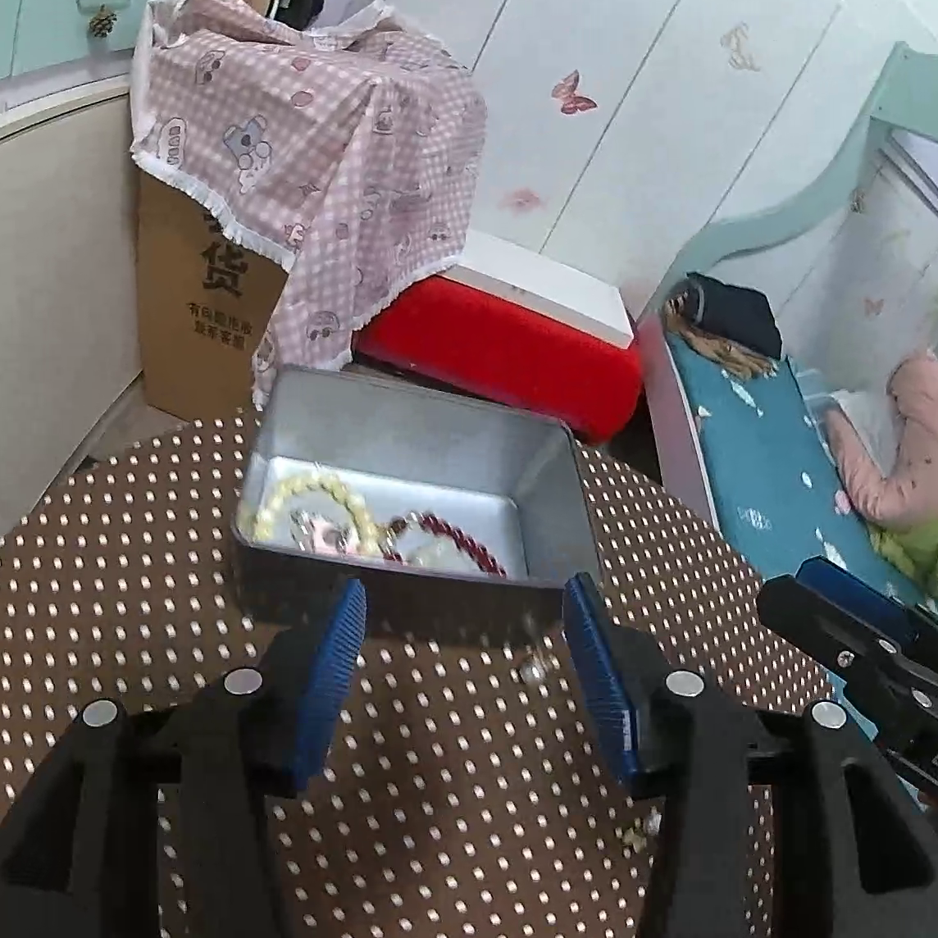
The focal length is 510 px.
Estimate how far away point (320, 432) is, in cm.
24.5
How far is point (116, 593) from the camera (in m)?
0.181
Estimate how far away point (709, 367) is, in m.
1.241
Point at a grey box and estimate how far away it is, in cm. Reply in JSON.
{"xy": [495, 470], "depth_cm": 27.6}
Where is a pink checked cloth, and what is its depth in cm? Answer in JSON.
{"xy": [331, 148], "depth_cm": 60.0}
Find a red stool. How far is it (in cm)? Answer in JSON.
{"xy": [463, 337], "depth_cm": 128.4}
